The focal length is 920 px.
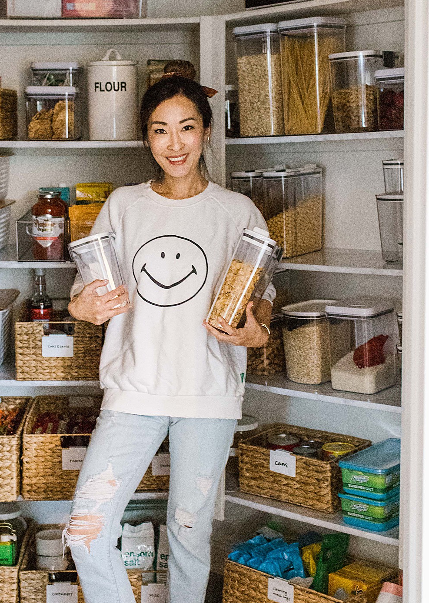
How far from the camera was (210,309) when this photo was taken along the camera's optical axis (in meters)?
2.53

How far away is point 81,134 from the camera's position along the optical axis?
3087mm

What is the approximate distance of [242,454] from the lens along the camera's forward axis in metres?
3.04

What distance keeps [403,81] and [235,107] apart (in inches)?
23.0

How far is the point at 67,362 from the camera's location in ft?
9.93

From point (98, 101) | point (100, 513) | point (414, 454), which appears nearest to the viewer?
point (414, 454)

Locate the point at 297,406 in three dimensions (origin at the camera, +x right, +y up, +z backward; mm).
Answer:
(299, -377, -3310)

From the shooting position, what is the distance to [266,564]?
2.94m

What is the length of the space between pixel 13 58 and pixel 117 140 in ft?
2.01

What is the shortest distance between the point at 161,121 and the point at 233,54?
62cm

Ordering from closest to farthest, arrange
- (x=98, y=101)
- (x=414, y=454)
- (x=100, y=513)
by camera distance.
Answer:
(x=414, y=454) < (x=100, y=513) < (x=98, y=101)

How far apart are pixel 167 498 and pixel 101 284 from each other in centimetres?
92

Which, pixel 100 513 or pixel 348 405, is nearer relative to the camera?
pixel 100 513

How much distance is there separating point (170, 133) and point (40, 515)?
5.24 feet

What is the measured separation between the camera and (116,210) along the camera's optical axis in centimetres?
264

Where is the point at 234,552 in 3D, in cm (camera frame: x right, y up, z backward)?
(6, -83, -305)

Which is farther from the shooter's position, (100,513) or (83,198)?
(83,198)

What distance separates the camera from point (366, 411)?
312 cm

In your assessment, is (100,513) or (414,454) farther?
(100,513)

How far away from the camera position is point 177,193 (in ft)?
8.59

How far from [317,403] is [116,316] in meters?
0.95

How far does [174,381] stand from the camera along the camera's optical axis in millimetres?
2547

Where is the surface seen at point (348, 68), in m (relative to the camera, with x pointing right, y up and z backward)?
(0.40, 0.69, -2.74)
